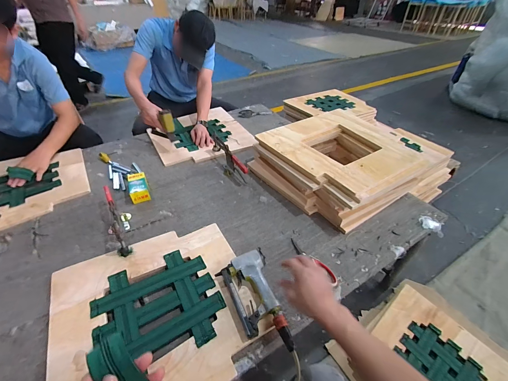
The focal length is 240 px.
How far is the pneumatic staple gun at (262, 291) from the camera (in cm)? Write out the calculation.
Edges: (254, 249), (290, 352)
Actual size ≈ 27.1 cm
Apparent size = √((290 − 254)² + (352 − 249)²) = 109 px
Distance = focal length × actual size ÷ apparent size = 240 × 27.1 ÷ 109 = 59.7 cm
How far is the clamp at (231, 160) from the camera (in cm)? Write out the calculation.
Edges: (211, 135), (246, 183)
Actual size ≈ 26.0 cm
Apparent size = √((246 − 211)² + (183 − 135)²) = 59 px
Distance = focal length × actual size ÷ apparent size = 240 × 26.0 ÷ 59 = 105.8 cm
